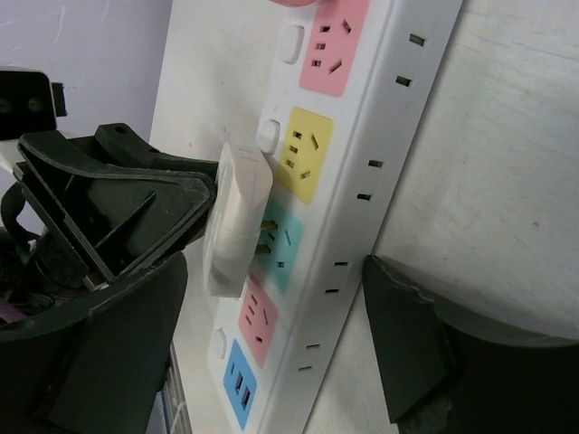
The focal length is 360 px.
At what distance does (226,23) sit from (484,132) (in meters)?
0.28

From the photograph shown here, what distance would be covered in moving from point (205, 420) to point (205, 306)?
103 mm

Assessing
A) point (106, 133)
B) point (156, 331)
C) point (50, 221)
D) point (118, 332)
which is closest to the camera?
point (118, 332)

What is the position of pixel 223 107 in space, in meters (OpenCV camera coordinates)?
(-0.060, -0.103, 0.316)

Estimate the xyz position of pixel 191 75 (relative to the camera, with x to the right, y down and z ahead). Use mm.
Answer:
(-116, -172, 413)

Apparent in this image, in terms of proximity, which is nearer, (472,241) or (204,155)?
(472,241)

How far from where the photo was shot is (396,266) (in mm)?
140

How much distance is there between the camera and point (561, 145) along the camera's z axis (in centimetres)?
9.4

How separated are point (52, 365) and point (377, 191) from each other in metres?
0.11

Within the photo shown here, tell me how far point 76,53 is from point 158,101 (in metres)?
0.14

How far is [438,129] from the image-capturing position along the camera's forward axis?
0.13 metres

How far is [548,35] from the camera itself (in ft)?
0.32

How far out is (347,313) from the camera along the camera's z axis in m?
0.15

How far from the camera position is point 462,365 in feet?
0.21

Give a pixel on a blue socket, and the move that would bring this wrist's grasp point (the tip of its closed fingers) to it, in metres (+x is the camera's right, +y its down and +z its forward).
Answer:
(282, 242), offset (0.003, -0.008, 0.005)

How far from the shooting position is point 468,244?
115 millimetres

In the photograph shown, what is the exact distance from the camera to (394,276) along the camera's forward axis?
118mm

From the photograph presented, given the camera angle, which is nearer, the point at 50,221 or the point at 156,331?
the point at 156,331
